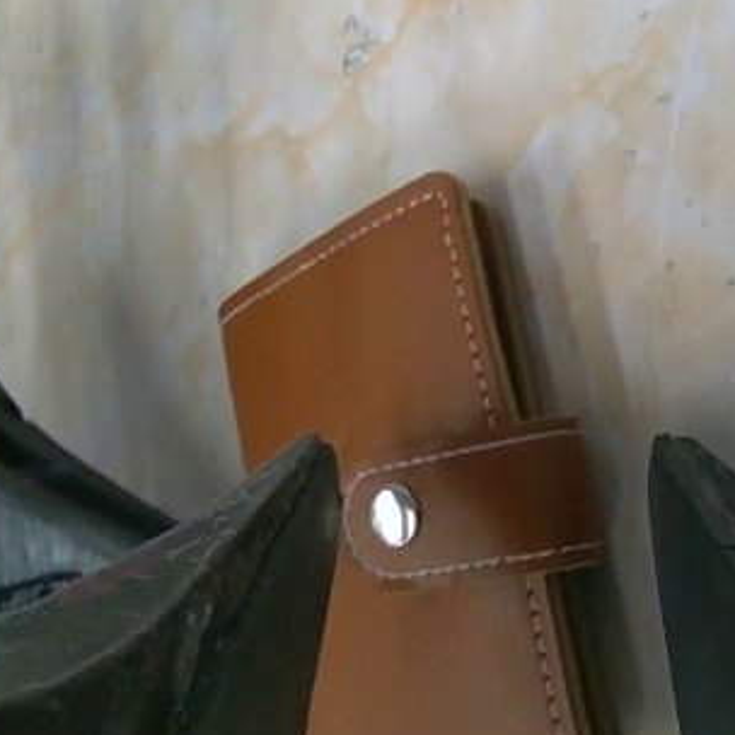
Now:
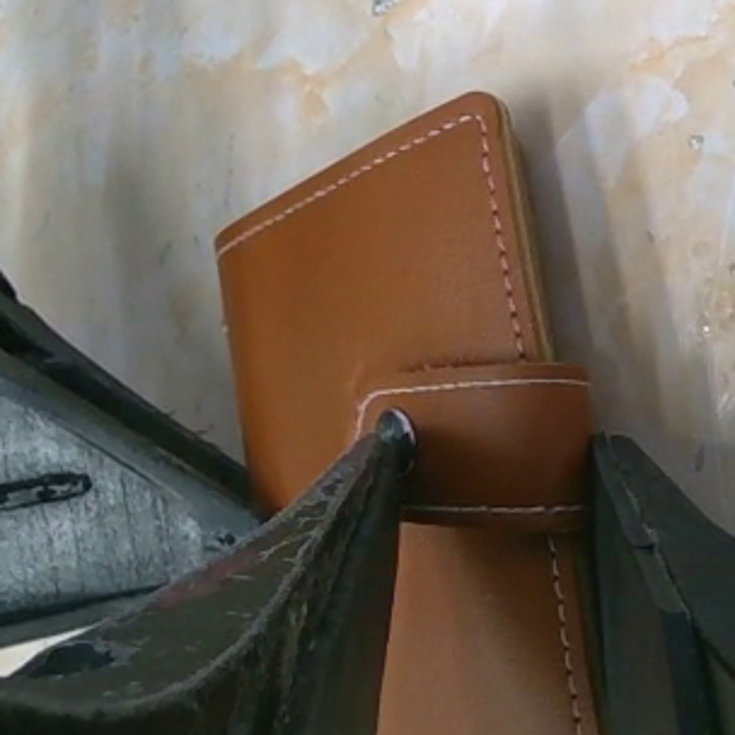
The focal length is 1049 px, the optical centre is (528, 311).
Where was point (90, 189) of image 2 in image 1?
[106, 265]
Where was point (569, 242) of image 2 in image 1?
[528, 261]
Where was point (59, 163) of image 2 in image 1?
[77, 244]
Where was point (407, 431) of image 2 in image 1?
moved
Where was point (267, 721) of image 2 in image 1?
on the gripper
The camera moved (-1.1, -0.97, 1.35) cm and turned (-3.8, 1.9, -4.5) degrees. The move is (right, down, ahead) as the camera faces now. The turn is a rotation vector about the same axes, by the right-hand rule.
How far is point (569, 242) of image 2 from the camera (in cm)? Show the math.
Match in image 1: (528, 261)
Lens distortion: small
Without the rotation = (528, 261) rotated by (3.8, -1.9, 4.5) degrees = (500, 190)
Parallax in x = 500 − 569 = -69 px
Pixels from centre = 500 − 528 = -28 px
Depth = (focal length × move right − pixels from centre × move ahead) / parallax = (1049 × (-1.1) − (-28) × 1.35) / (-69) = (-1153.9 − (-37.8)) / (-69) = -1116.1 / (-69) = 16.2 cm
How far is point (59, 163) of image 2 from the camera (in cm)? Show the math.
Match in image 1: (77, 244)
Lens distortion: small
Without the rotation = (77, 244) rotated by (3.8, -1.9, 4.5) degrees = (41, 135)
Parallax in y = 135 − 163 = -28 px
Pixels from centre = 135 − 311 = -176 px
Depth = (focal length × move down − pixels from centre × move ahead) / parallax = (1049 × (-0.97) − (-176) × 1.35) / (-28) = (-1017.53 − (-237.6)) / (-28) = -779.93 / (-28) = 27.9 cm
